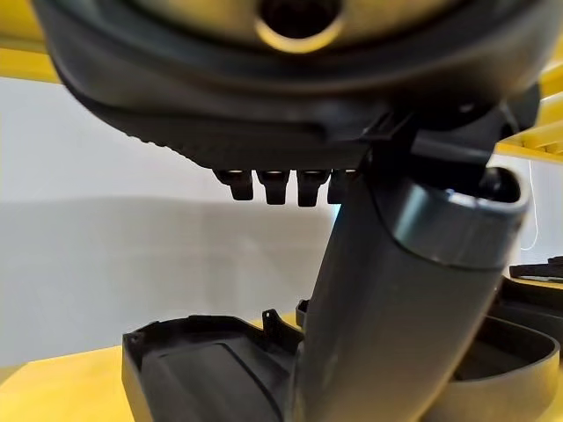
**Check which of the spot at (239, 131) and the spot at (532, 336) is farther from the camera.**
The spot at (532, 336).

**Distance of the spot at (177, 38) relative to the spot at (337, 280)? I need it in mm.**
60 mm.

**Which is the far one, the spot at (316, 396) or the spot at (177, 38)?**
The spot at (316, 396).

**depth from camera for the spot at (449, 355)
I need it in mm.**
66 mm.

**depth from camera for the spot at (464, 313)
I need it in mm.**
61 mm.

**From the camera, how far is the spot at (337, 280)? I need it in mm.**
68 mm.

